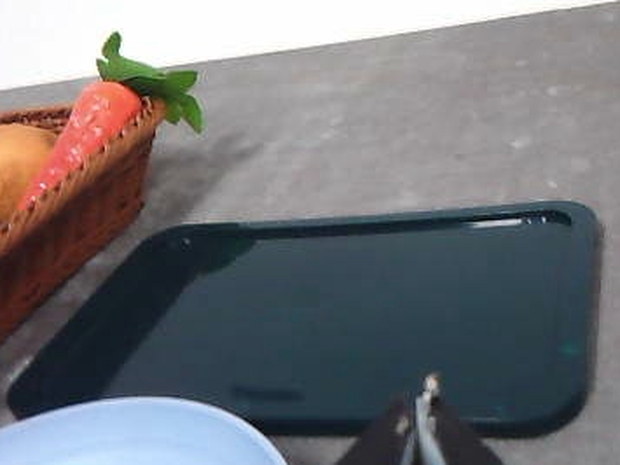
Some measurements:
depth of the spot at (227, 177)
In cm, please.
56.0 centimeters
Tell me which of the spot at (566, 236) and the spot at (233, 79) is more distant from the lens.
the spot at (233, 79)
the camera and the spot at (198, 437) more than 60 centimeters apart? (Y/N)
N
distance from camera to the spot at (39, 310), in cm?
45.8 centimeters
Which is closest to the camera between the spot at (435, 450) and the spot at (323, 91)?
the spot at (435, 450)
